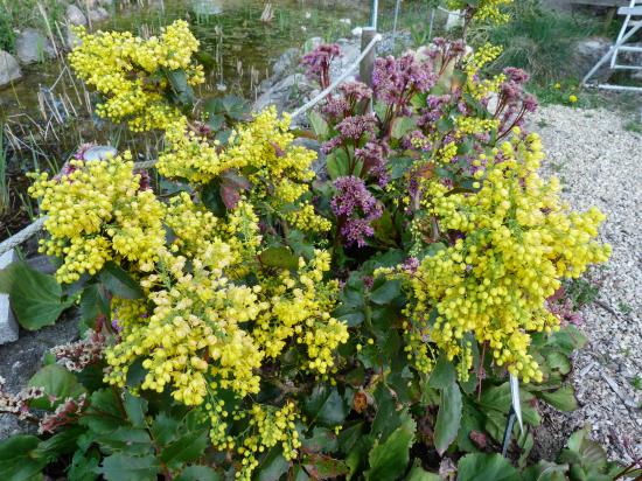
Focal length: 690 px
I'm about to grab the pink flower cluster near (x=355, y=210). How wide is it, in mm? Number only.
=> 45
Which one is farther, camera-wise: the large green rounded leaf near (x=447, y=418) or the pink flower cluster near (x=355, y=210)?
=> pink flower cluster
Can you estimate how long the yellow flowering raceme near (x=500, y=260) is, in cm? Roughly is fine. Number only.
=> 15
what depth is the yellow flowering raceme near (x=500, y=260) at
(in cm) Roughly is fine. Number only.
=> 42
